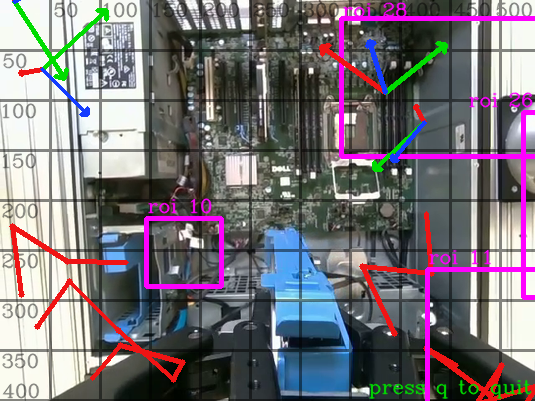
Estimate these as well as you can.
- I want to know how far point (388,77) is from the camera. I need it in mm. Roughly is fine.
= 474
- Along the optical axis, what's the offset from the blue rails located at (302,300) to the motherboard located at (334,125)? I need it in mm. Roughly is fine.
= 365
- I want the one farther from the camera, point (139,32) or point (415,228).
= point (415,228)
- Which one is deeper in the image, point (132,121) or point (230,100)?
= point (230,100)
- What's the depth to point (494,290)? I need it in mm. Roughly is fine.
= 520
